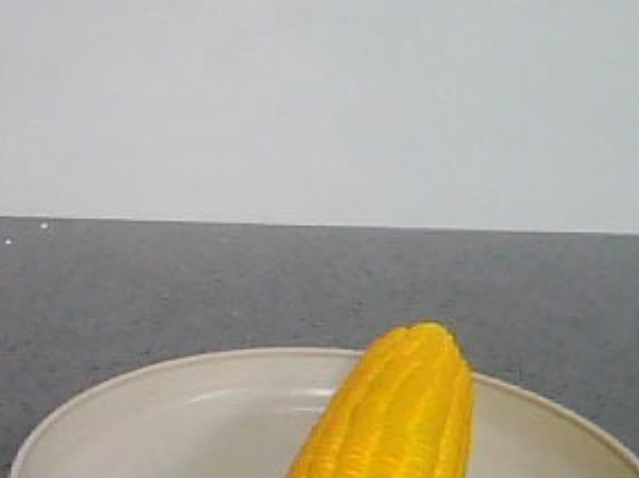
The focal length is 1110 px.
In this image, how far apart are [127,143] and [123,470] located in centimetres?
32.6

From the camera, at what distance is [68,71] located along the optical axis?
64.1 cm

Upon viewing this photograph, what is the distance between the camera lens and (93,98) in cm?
64.7

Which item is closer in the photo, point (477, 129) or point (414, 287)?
point (414, 287)

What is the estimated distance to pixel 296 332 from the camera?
51.1cm

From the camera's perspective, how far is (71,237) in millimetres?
610

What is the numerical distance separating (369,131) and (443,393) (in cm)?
33.4

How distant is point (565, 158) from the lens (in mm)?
677

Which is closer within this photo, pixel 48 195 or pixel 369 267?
pixel 369 267

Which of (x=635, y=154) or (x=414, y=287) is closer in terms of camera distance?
(x=414, y=287)

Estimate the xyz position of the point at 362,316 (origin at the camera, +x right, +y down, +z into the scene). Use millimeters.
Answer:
(21, 37, 531)

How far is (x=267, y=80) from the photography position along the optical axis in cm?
65.1

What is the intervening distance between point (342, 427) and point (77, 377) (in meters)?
0.167

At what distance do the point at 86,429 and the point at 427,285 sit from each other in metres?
0.247

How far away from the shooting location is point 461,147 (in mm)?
671

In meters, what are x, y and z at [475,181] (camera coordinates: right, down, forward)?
(0.092, -0.034, 0.678)

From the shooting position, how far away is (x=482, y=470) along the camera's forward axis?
0.378 meters

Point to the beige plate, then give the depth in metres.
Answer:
(129, 445), 0.374 metres
